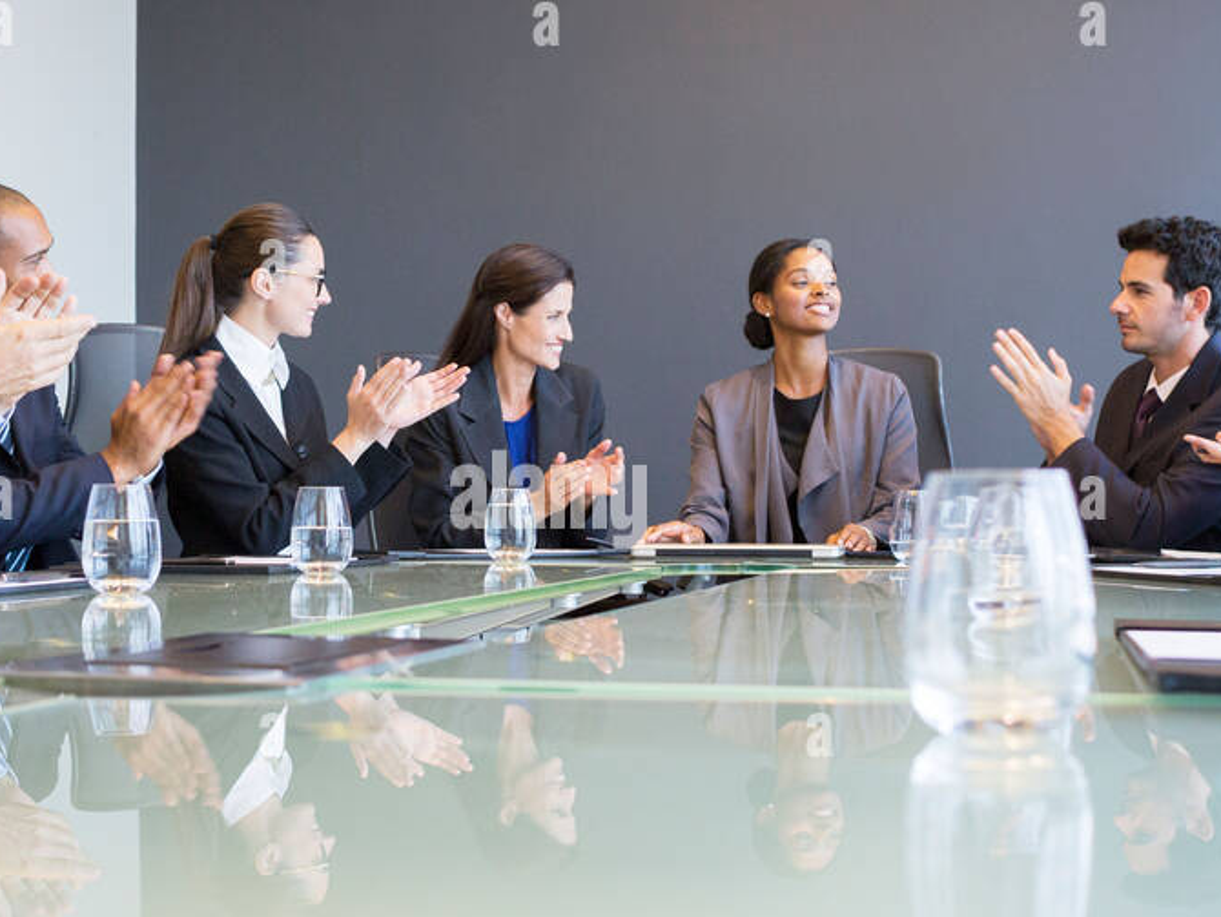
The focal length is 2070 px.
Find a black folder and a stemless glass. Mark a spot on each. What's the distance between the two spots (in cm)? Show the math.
Black folder: pixel (223, 666), depth ≈ 127.1 cm
Stemless glass: pixel (999, 602), depth ≈ 102.1 cm
Gap across the image ≈ 42.4 cm
Depth gap = 127.1 − 102.1 = 25.0 cm
Distance = √(gap across the image² + depth gap²) = √(42.4² + 25.0²) = 49.2 cm
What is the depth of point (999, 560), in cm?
103.1
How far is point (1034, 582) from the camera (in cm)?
103.2
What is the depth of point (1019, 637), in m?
1.042
